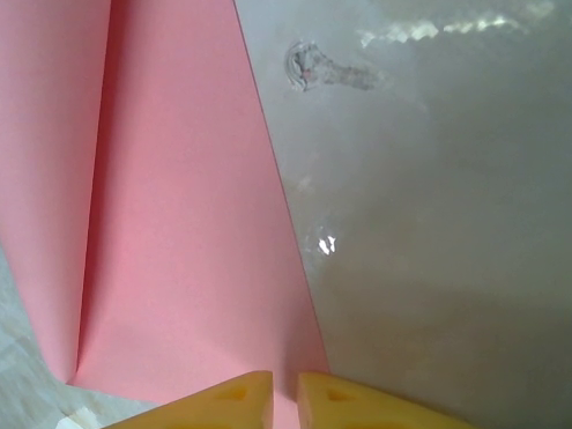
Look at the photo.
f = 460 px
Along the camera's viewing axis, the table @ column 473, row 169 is 55 mm out.
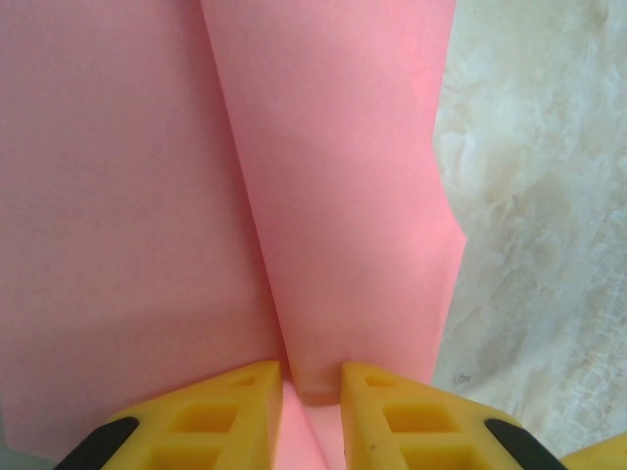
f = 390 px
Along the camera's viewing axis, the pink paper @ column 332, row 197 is 90 mm out.
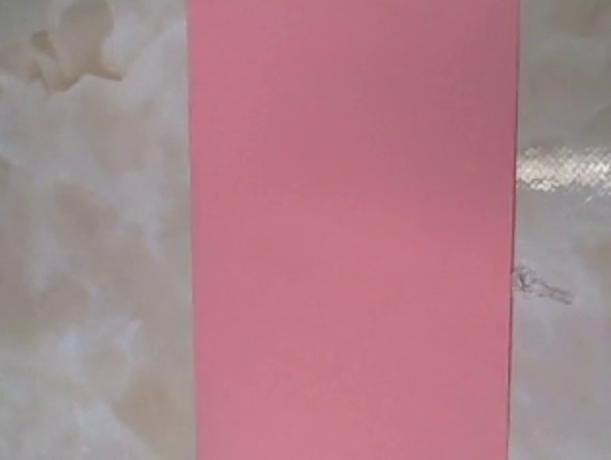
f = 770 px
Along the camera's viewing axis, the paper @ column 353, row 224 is 187 mm out.
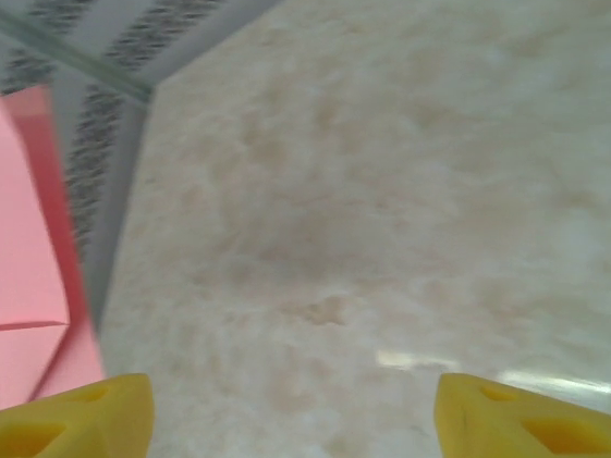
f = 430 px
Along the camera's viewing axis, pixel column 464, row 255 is 325 mm out.
